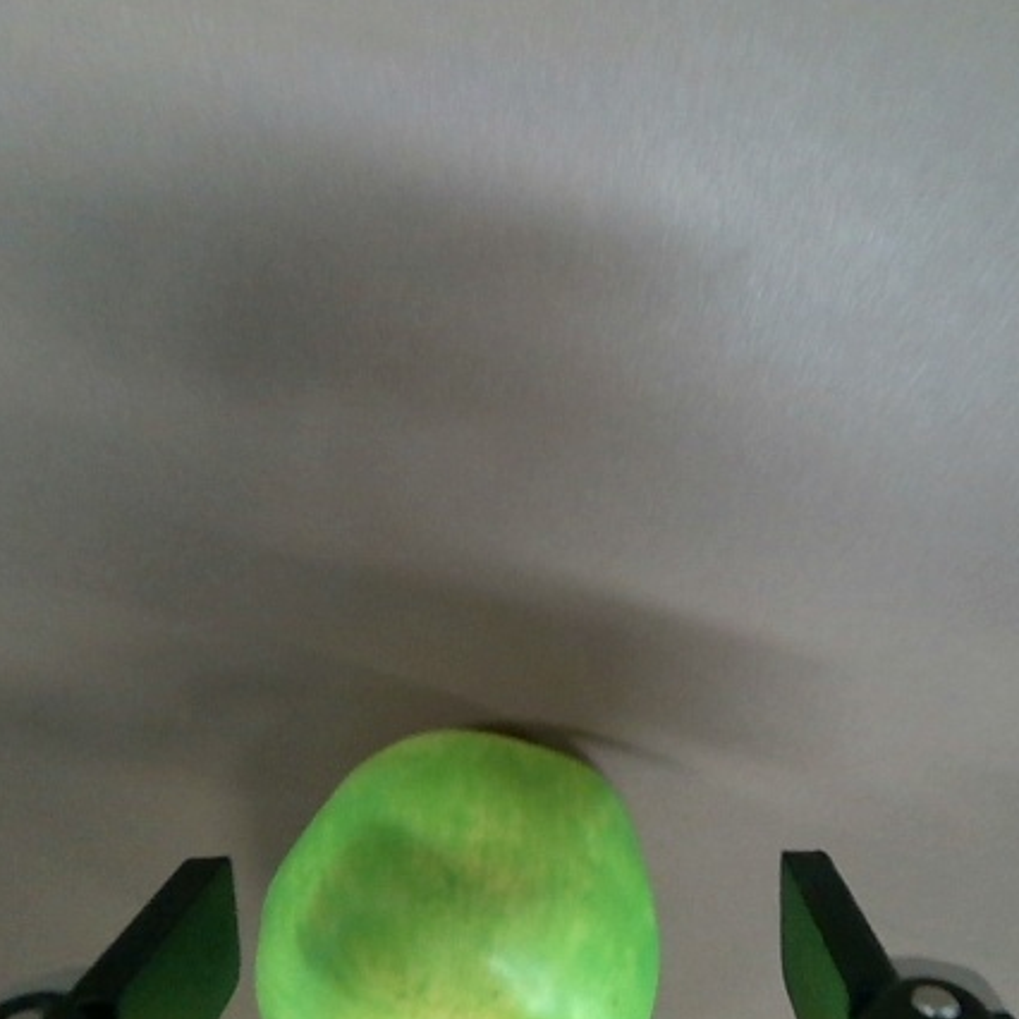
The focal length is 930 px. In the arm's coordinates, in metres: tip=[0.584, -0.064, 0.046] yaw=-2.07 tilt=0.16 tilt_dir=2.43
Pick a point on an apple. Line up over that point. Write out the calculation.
Apple: pixel (458, 926)
Spot straight below the gripper: (509, 871)
Gap right in the image ≈ -0.008 m
Gap up in the image ≈ -0.002 m
Image right, in the arm's axes = (cos(yaw), sin(yaw)) = (cos(-2.07), sin(-2.07)) = (-0.479, -0.878)
Image up, in the arm's axes = (-sin(yaw), cos(yaw)) = (0.878, -0.479)
Move = gap right · image right + gap up · image up = -0.008 · (-0.479, -0.878) + (-0.002) · (0.878, -0.479) = (0.002, 0.008) m
Target = tip + move = (0.584, -0.064) + (0.002, 0.008) = (0.586, -0.056) m
Length of the move = √(0.002² + 0.008²) = 0.008 m
Lined up before the move (within 0.02 m)? 0.008 < 0.02, so yes
